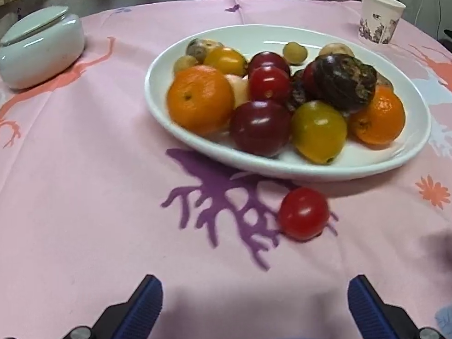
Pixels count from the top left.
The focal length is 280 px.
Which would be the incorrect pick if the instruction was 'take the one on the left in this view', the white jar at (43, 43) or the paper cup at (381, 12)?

the paper cup

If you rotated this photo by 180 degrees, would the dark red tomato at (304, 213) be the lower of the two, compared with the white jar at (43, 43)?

no

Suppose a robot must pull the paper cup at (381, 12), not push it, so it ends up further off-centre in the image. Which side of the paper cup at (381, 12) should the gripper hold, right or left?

right

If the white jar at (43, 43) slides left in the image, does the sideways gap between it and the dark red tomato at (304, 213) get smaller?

no

